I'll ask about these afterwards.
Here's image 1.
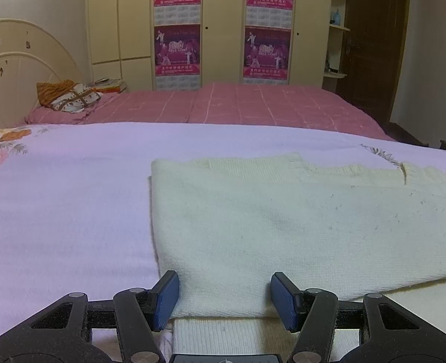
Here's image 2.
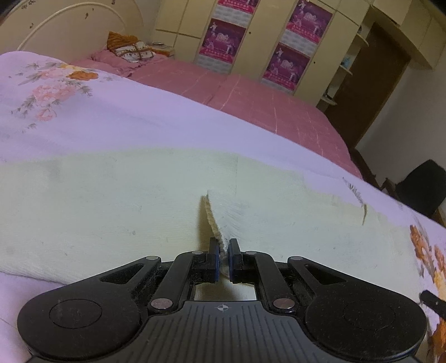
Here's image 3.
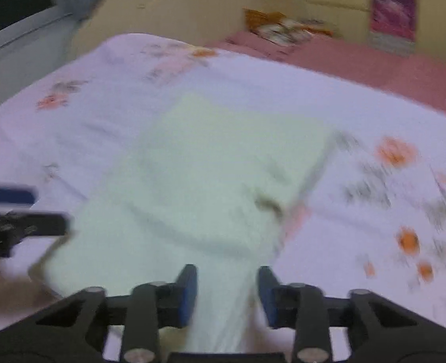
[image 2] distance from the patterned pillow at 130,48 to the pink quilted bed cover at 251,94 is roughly 99.1 cm
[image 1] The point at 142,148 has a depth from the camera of 28.8 cm.
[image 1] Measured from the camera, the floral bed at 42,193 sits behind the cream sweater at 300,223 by 3.4 cm.
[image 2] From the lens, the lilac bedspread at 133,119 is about 21.6 cm away.
